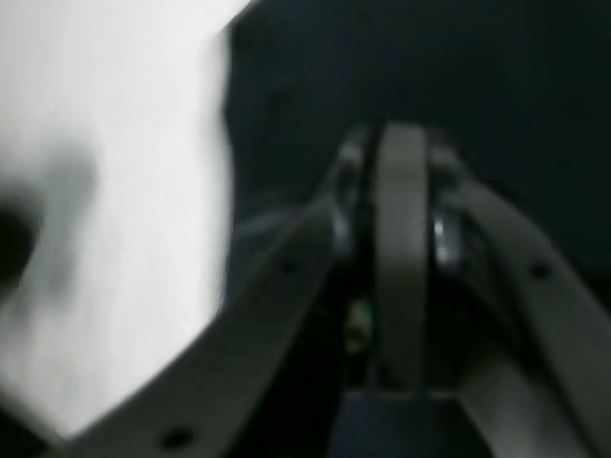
the spot at (264, 350) range from camera: 7.3 centimeters
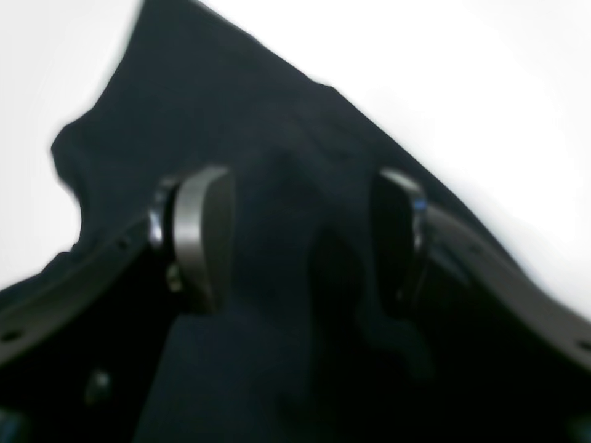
the spot at (555, 135) range from camera: 18.6 centimeters
